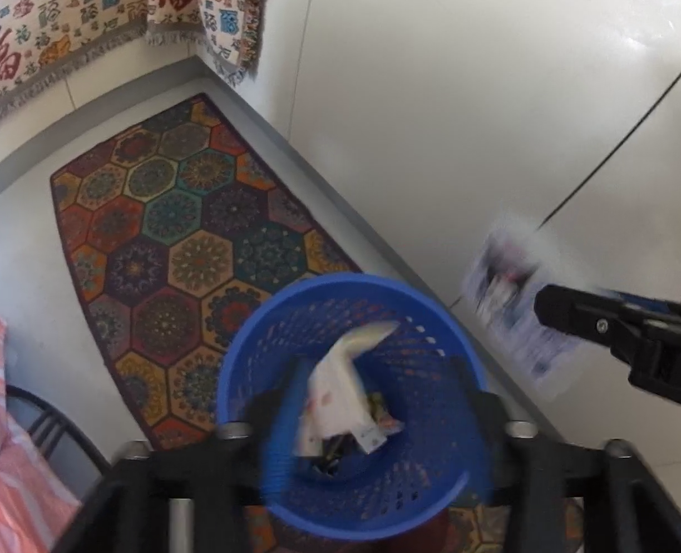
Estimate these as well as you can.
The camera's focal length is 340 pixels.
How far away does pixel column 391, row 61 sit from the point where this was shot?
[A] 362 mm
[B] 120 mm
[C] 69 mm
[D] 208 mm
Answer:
A
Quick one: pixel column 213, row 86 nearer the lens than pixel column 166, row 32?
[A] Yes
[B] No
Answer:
B
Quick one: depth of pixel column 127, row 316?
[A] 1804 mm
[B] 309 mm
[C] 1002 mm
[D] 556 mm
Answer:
D
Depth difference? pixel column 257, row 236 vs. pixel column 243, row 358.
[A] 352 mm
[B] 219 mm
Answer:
A
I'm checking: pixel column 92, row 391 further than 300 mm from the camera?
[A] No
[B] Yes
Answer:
B
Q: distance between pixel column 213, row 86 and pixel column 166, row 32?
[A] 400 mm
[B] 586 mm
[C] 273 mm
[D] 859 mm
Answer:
C
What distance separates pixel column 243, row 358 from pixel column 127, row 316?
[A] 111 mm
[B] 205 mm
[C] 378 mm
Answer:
C
